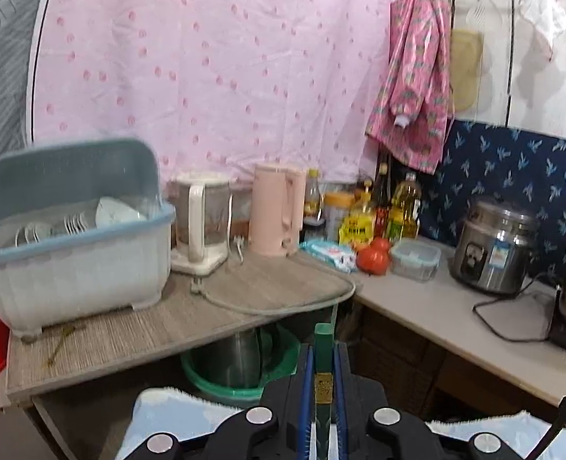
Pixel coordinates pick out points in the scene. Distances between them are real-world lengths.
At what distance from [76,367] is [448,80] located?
1361 mm

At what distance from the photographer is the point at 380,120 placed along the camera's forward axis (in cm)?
106.3

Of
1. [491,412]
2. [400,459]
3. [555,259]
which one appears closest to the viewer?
[400,459]

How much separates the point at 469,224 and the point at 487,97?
62.6 centimetres

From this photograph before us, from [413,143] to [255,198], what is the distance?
68.9 centimetres

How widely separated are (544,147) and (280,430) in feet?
3.90

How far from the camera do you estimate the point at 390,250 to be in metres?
0.93

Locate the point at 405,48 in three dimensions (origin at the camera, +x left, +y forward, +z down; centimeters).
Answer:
(-42.6, 101.2, -69.0)

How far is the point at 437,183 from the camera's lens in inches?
47.33

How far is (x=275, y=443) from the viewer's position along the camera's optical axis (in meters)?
0.07

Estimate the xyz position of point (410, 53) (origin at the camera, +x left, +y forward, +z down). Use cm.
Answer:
(-43.6, 99.6, -66.4)

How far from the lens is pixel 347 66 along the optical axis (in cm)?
108.6

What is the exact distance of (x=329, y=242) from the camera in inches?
39.85

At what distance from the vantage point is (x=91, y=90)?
61.7 cm

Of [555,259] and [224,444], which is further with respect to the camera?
[555,259]

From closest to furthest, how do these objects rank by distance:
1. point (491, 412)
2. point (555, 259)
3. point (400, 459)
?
point (400, 459), point (491, 412), point (555, 259)

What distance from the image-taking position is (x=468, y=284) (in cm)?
84.1

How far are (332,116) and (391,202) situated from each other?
38.1 centimetres

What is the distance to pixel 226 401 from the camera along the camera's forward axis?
26.45 inches

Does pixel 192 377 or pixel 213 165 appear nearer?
pixel 192 377

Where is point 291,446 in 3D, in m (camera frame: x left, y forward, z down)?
(-0.001, 0.065, 0.051)

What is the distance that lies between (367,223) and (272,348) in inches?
19.03

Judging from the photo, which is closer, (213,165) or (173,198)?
(173,198)
